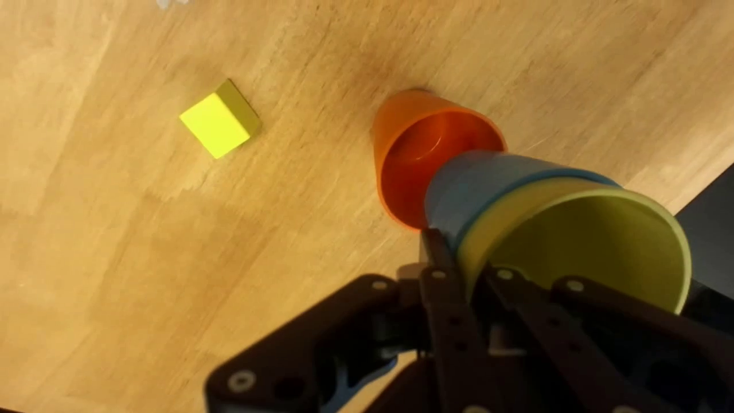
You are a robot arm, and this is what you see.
### If the yellow cup seen at (597,247) started tipping sideways toward the yellow cube seen at (217,123), which side of the yellow cup seen at (597,247), left or right as the camera sees it, would need a brace?
left

### Seen from the reverse side of a transparent slide of this photo, which side of the yellow cube seen at (217,123) is the yellow cup seen at (597,247) on: right or left?
left

